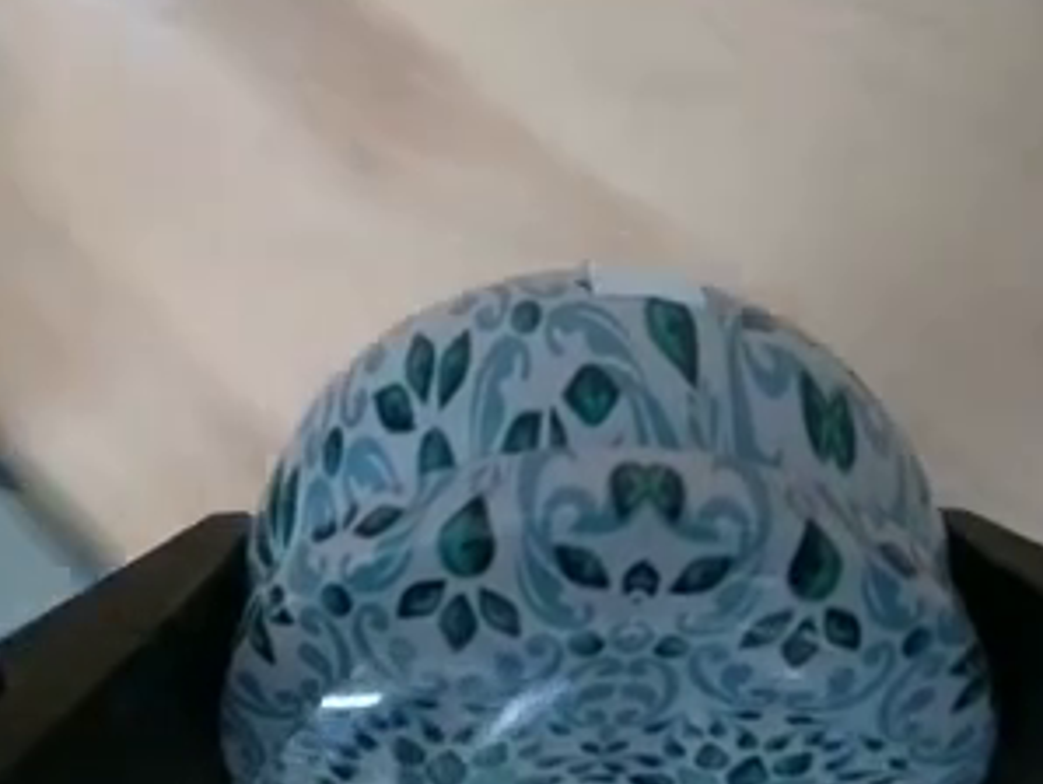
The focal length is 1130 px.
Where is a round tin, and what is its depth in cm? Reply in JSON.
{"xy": [600, 617], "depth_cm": 7.8}
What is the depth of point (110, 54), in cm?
24.0
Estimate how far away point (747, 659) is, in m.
0.079
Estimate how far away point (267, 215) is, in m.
0.223
